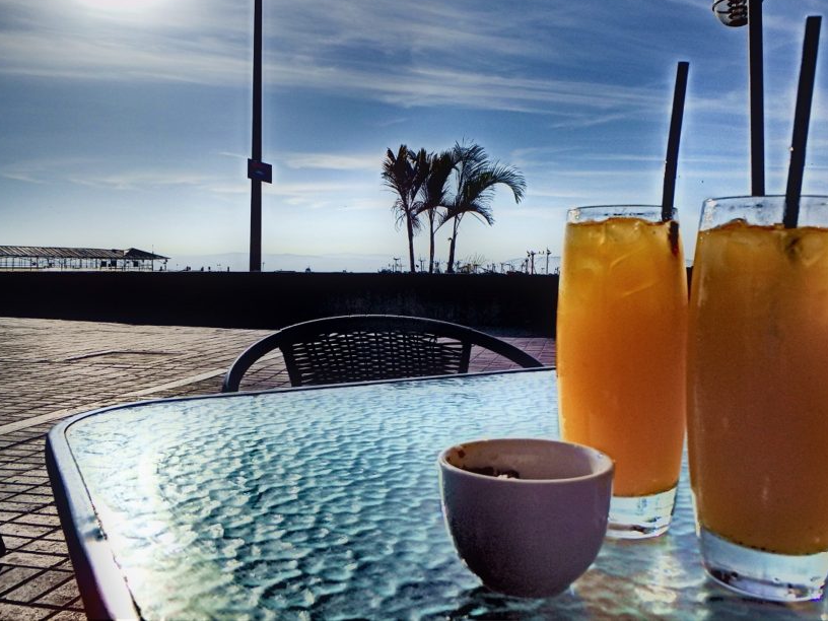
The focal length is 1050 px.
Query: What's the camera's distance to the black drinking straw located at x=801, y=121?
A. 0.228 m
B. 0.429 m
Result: B
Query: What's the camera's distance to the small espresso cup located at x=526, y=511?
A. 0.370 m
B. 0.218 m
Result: A
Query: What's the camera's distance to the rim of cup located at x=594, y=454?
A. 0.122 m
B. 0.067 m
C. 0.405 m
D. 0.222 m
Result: C
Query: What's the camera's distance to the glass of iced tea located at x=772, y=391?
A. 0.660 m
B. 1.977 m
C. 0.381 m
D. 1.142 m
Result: C
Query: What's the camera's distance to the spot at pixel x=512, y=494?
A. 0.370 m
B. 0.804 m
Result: A
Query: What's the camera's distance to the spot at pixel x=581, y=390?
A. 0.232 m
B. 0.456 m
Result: B
